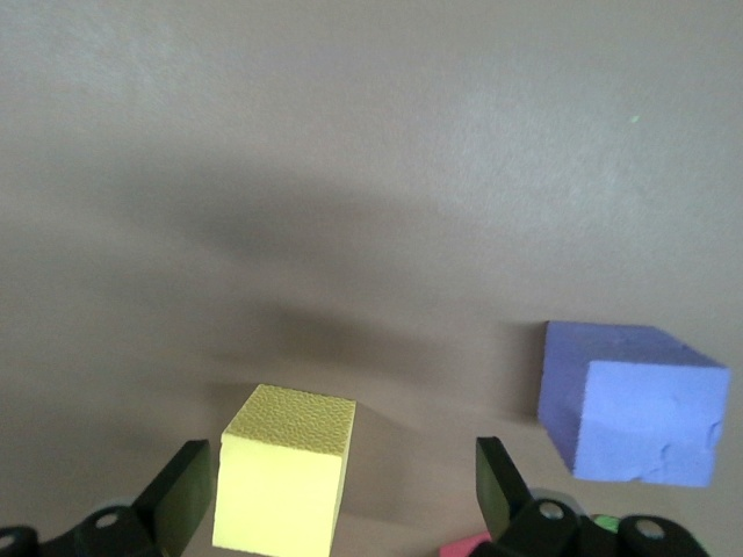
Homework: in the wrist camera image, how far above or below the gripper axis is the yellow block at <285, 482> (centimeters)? down: 4.0
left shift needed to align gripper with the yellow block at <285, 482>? Yes
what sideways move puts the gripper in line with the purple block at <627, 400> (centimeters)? right: 12.1
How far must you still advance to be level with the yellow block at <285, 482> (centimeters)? 4.2
